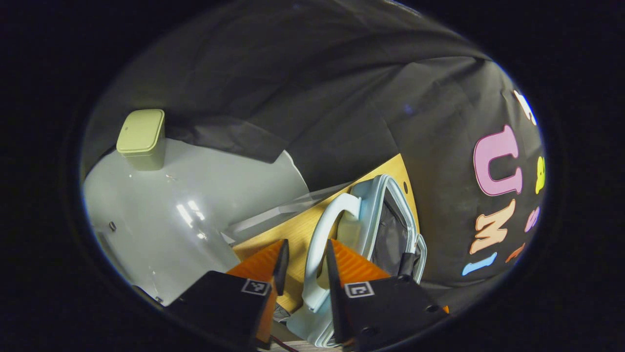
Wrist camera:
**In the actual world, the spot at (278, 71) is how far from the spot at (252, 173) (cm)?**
63.5cm

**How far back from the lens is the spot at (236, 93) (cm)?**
40.5cm

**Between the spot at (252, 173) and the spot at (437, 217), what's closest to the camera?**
the spot at (437, 217)

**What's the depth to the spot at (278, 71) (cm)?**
35.4cm

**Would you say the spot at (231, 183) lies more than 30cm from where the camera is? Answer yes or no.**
yes

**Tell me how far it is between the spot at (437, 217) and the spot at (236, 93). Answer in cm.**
103.7cm

